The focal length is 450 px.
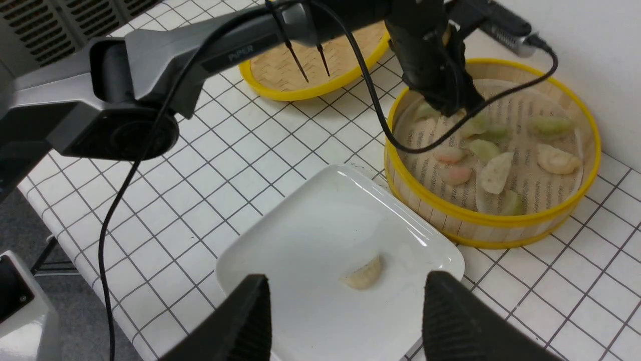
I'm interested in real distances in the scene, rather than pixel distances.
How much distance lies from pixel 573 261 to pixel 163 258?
51.6cm

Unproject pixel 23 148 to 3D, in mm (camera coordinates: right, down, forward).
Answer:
(-247, -32, 368)

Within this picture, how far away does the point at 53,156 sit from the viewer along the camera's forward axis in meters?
0.696

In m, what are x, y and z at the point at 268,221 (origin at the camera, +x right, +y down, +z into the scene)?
(-0.082, 0.043, 0.602)

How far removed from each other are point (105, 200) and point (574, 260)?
24.70 inches

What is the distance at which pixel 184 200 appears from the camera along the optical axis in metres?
0.639

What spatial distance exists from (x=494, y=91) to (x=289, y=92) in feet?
0.973

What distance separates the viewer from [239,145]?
0.685 meters

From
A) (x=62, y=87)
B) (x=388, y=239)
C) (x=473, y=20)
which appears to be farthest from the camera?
(x=388, y=239)

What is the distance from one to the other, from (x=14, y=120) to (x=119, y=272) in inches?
11.34

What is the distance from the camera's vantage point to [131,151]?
0.379 metres

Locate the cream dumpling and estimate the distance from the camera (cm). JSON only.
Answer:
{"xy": [363, 273], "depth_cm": 55.1}

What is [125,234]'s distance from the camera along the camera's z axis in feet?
2.025

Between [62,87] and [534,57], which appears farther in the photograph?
[534,57]

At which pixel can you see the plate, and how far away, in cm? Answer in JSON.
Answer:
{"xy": [310, 225], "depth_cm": 60.0}

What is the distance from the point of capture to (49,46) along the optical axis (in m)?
1.225

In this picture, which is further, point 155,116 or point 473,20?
point 473,20

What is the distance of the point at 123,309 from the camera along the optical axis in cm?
56.2

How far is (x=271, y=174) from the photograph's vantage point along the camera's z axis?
653mm

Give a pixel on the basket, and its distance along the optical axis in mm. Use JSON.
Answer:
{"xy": [501, 220], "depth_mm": 515}

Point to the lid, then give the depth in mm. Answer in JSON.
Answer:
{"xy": [298, 77], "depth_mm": 714}
